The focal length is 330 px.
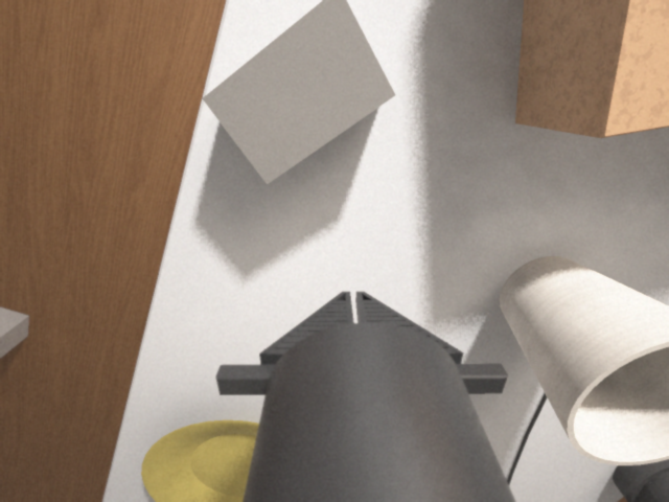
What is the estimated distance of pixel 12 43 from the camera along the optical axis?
0.848 m

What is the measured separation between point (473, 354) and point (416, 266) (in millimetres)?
97

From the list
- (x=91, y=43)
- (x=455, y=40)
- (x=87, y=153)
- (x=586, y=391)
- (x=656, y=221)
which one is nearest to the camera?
(x=586, y=391)

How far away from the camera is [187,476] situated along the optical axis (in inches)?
12.56

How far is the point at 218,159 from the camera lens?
19.5cm

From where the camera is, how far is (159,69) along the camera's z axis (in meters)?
0.879

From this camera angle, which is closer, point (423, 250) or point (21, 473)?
point (423, 250)

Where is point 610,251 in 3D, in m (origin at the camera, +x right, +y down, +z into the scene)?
(0.190, 0.000, 0.226)

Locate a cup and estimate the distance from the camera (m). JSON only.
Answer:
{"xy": [586, 345], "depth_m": 0.155}

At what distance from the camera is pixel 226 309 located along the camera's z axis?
9.54 inches

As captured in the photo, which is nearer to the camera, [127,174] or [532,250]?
[532,250]

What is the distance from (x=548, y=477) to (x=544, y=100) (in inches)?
14.72

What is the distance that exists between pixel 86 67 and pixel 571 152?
44.55 inches

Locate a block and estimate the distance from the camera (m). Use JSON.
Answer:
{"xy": [301, 90], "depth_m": 0.147}

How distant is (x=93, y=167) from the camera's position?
0.988m

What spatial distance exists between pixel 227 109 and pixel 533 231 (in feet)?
0.657

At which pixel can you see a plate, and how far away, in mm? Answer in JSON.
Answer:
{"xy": [201, 462], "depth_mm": 314}

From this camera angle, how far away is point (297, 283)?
0.234 metres

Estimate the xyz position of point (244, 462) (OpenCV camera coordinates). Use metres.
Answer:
(-0.086, 0.202, 0.315)

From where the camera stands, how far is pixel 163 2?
2.676ft
